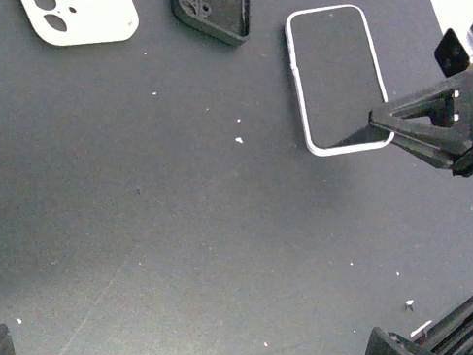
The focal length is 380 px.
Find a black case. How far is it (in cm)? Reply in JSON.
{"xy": [216, 9], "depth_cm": 32.6}
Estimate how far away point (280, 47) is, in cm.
36.9
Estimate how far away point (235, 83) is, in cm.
32.5
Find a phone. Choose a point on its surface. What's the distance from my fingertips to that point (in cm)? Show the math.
Where the fingertips would meet: pixel (189, 353), depth ≈ 9.6 cm
Phone: pixel (334, 64), depth ≈ 35.3 cm
Ahead = object depth − fingertip depth = 35.3 − 9.6 = 25.7 cm
Right of the fingertips ≈ 13.7 cm
Down from the fingertips ≈ -17.9 cm
Straight-line distance = √(ahead² + right² + down²) = √(25.7² + 13.7² + (-17.9)²) = 34.2 cm
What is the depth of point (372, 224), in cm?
38.8
